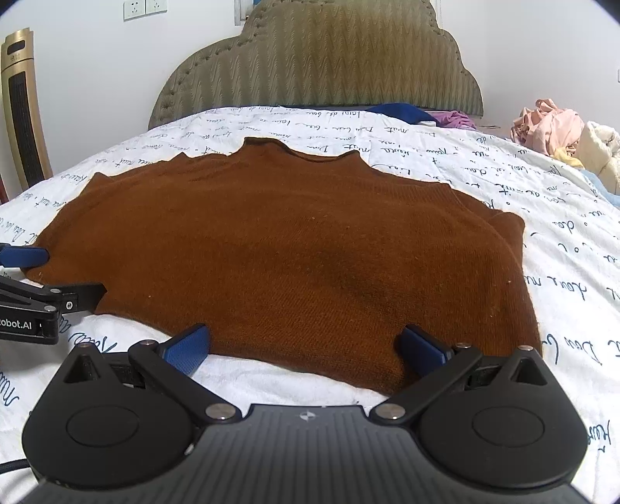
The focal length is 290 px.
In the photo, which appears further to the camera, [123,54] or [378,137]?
[123,54]

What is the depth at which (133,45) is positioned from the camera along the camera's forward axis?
69.6 centimetres

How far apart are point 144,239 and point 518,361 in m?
0.22

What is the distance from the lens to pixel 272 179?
0.28m

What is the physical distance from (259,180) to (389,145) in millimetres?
248

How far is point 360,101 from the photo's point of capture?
1.24 metres

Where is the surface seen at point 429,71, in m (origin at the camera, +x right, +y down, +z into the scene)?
(0.719, -1.095, 1.309)

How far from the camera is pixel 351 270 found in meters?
0.16

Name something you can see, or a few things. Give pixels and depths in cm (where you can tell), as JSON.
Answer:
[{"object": "bed", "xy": [562, 248]}, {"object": "headboard", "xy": [317, 66], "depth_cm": 104.8}]

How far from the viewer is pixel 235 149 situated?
0.40m

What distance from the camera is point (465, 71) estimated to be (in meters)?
1.42

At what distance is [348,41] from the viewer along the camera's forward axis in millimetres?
1030

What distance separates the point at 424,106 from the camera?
4.668 feet

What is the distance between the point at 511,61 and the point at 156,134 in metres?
2.26

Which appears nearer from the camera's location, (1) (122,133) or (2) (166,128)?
(2) (166,128)

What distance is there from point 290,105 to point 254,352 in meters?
1.19

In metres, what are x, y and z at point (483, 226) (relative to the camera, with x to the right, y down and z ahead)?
(0.138, -0.025, 0.192)

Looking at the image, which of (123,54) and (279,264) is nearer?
(279,264)
